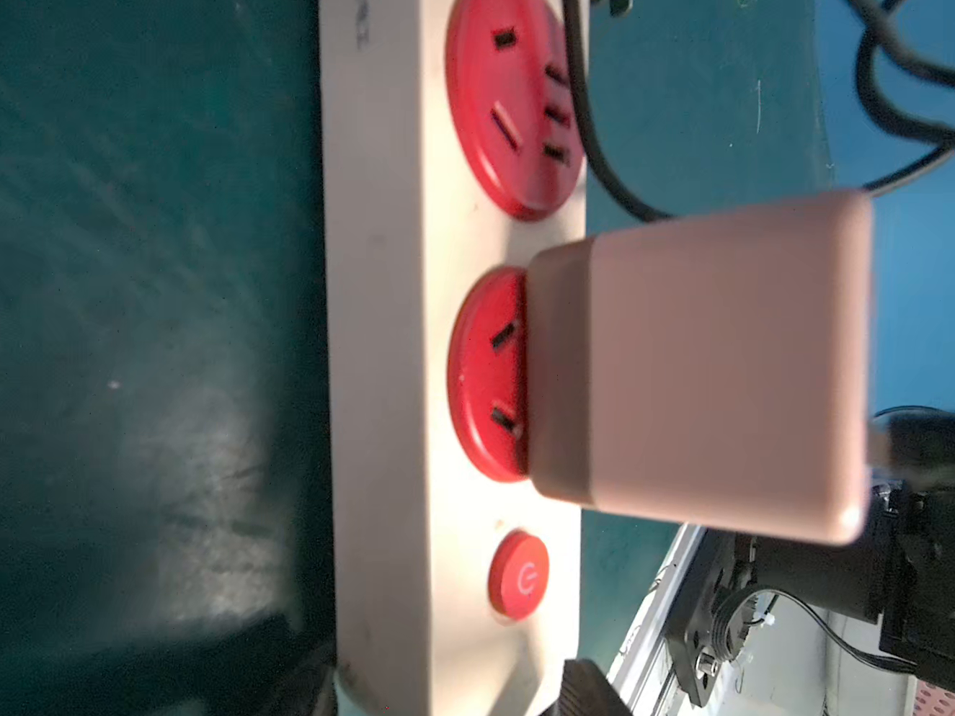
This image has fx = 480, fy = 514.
The straight-line distance between the gripper tips and the power strip located at (388, 375) is 5 centimeters.
The camera sees the button located at (520, 573) at a depth of 9 centimeters.
In the gripper's camera frame, the direction toward the button located at (520, 573) is up.
